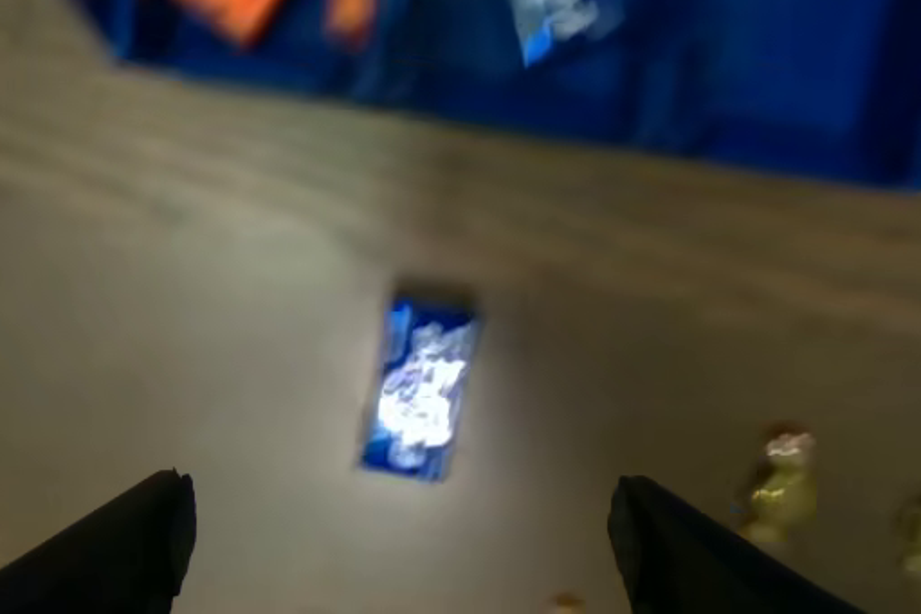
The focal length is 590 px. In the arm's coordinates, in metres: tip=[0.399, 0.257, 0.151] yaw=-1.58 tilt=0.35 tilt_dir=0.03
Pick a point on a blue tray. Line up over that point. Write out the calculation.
Blue tray: at (802, 71)
Spot straight below the gripper: (418, 319)
Error right in the picture ≈ 0.152 m
Error up in the picture ≈ 0.104 m
Picture right, in the arm's axes = (cos(yaw), sin(yaw)) = (cos(-1.58), sin(-1.58)) = (-0.009, -1.000)
Picture up, in the arm's axes = (-sin(yaw), cos(yaw)) = (1.000, -0.009)
Move = error right * picture right + error up * picture up = 0.152 * (-0.009, -1.000) + 0.104 * (1.000, -0.009) = (0.103, -0.153) m
New position = tip + move = (0.399, 0.257) + (0.103, -0.153) = (0.502, 0.104) m
Distance to move = sqrt(0.103^2 + (-0.153)^2) = 0.184 m
Lined up already (within 0.02 m)? 0.184 >= 0.02, so no
